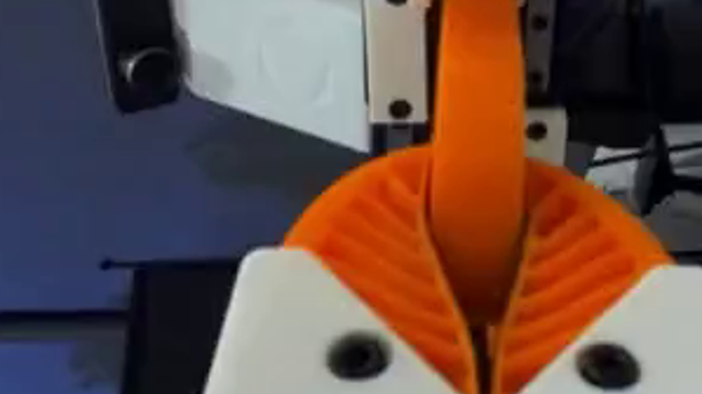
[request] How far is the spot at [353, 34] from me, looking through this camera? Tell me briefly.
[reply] Roughly 0.29 metres from the viewpoint.
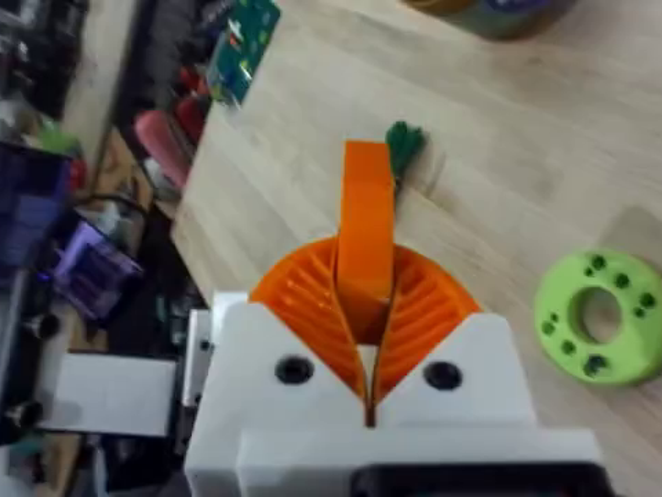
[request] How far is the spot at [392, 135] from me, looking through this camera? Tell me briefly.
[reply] Roughly 0.51 metres from the viewpoint.
